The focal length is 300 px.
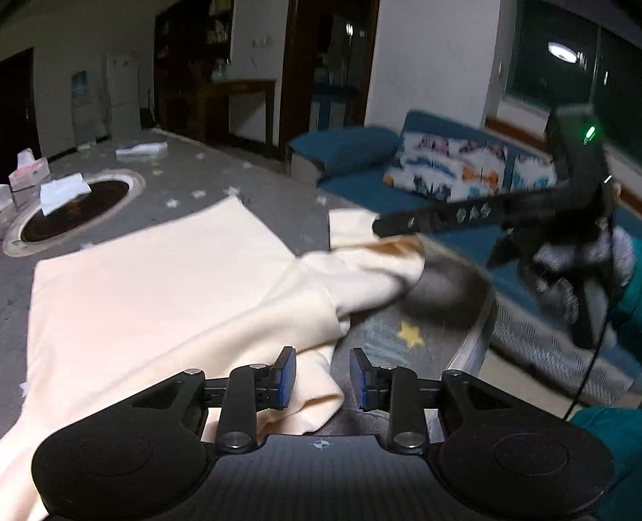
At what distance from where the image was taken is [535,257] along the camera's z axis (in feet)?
0.55

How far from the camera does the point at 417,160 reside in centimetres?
136.5

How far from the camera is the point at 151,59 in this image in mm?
3053

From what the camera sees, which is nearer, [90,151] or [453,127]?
[90,151]

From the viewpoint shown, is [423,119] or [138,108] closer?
[423,119]

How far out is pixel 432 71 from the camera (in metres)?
1.37

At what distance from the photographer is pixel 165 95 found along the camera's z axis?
2.02 m

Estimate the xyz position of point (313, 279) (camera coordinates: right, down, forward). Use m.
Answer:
(-0.007, -0.002, 0.218)

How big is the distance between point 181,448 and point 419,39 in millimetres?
2055

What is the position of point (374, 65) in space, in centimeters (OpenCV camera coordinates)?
(34.1, -143.9, 158.4)

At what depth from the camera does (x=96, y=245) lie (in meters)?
0.29

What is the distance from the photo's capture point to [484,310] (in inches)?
10.43

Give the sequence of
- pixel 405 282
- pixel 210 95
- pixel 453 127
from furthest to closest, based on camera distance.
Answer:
pixel 210 95
pixel 453 127
pixel 405 282

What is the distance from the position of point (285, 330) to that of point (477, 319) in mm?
185

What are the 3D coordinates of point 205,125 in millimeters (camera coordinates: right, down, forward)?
(-900, -1196, 1930)

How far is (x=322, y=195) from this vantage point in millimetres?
433

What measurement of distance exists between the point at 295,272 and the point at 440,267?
0.576 feet

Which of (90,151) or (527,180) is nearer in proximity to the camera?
(90,151)

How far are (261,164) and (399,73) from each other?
1.46 metres

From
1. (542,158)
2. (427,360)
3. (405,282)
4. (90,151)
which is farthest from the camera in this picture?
(542,158)

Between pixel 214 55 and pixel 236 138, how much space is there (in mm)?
1151

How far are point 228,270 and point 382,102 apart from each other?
192.0cm

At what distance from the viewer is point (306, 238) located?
33.7cm
